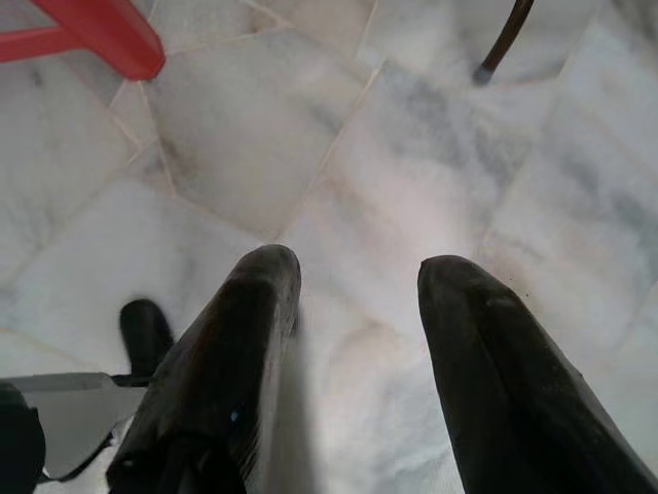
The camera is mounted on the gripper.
From the camera, how far is the surface at (435, 245)? (in cm)
65.4
what is distance of the surface at (348, 309) to the camera
(in cm)
64.7
Estimate the camera's range to the surface at (260, 173). (in cm)
64.2
How far away does the surface at (359, 72) sit from the point where this was shot? (in cm)
65.2
What's the distance from my viewpoint to the surface at (300, 392)? (in cm)
64.4
Depth estimate for the surface at (446, 27), please. (in cm)
65.7
